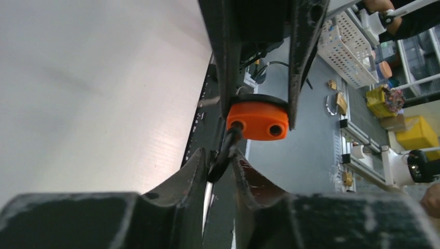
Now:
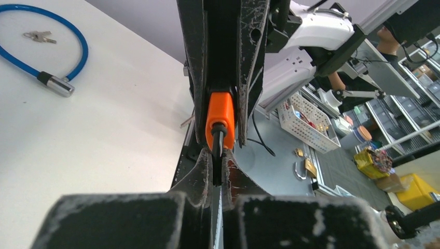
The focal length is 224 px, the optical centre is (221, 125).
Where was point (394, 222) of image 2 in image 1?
[413, 166]
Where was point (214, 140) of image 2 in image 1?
moved
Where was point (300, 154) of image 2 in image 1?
[333, 87]
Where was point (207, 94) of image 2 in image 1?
moved
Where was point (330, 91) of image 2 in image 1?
[377, 13]
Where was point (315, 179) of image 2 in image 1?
[344, 116]
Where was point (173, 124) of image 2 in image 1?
[197, 34]
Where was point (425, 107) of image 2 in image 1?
out of view
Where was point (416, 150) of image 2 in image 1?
[433, 93]
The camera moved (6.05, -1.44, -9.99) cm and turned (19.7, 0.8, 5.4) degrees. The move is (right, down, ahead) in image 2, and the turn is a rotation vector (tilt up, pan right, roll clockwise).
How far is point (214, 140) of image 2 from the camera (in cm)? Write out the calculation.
Match in image 1: it moved, so can't triangulate
Depth ≈ 14.1 cm
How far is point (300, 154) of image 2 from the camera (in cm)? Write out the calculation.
Match in image 1: (333, 87)
Lens distortion: small
Corrected for the turn = (333, 87) rotated by (-19.7, -0.8, -5.4) degrees = (328, 154)
Disparity in x = 328 − 300 = 28 px
Pixels from centre = 328 − 221 = 107 px
Depth = (focal length × move right − pixels from centre × move ahead) ÷ disparity = (224 × 6.05 − 107 × (-9.99)) ÷ 28 = (1355.2 − (-1068.93)) ÷ 28 = 2424.13 ÷ 28 = 86.6 cm
